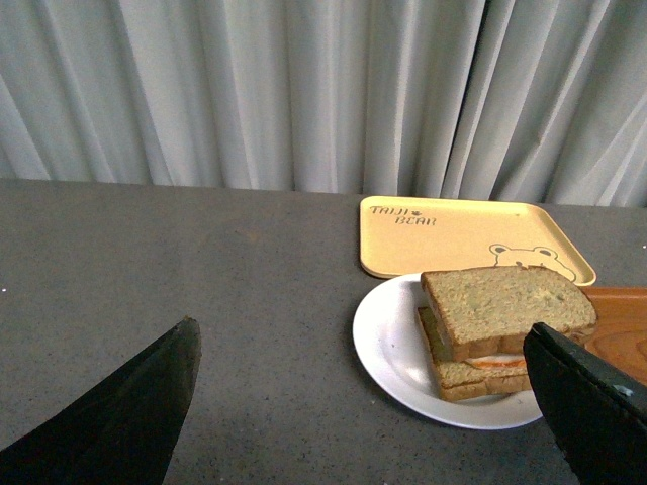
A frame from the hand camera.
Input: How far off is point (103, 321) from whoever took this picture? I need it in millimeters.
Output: approx. 450 millimeters
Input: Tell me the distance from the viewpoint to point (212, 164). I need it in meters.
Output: approx. 0.735 meters
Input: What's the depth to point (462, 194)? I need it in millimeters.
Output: approx. 731 millimeters
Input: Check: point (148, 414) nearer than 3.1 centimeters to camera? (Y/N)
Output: N
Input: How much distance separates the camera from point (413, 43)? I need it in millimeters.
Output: approx. 596 millimeters
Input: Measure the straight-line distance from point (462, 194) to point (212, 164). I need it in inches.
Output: approx. 18.0 inches
